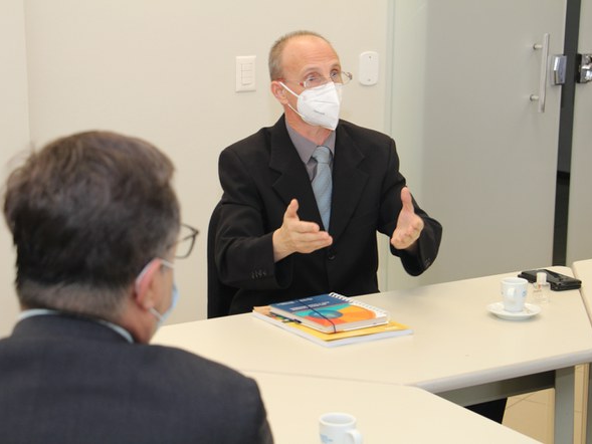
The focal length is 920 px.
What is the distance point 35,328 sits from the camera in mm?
1117

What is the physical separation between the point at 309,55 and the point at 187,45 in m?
0.89

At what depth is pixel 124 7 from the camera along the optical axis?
3.37 metres

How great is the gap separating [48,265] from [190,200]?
2.53 meters

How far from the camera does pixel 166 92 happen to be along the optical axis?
351 centimetres

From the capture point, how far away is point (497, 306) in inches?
92.7

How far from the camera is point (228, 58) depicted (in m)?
3.63

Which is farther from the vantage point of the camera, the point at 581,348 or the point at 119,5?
the point at 119,5

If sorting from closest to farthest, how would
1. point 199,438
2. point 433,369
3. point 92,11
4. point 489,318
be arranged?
point 199,438, point 433,369, point 489,318, point 92,11

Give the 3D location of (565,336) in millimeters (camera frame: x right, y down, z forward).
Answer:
(633, 268, 2161)

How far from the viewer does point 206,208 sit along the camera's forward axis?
145 inches

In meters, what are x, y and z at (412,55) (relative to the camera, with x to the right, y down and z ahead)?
(0.53, -0.75, 4.15)

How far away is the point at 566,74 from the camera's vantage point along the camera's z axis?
4.35m

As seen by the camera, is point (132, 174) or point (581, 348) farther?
point (581, 348)

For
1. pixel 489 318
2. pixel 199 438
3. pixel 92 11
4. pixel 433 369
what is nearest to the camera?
pixel 199 438

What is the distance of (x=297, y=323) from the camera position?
2.20m

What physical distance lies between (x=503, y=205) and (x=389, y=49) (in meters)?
0.95

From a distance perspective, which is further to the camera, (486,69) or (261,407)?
(486,69)

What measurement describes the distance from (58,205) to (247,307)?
1.48m

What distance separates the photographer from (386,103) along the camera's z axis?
412 centimetres

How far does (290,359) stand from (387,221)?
2.79 ft

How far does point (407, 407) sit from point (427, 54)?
2705 mm

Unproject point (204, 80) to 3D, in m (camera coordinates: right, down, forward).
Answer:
(-0.36, -0.55, 3.59)
